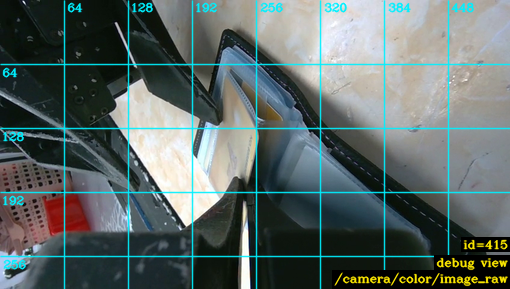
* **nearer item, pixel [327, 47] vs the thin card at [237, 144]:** Pixel [327, 47]
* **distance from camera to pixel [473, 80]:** 8 centimetres
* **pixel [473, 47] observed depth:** 8 centimetres
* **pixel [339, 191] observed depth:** 11 centimetres
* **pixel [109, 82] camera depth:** 18 centimetres
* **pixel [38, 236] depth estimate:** 78 centimetres
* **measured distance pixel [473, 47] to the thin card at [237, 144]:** 10 centimetres
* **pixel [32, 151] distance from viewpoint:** 15 centimetres
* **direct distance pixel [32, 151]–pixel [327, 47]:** 17 centimetres
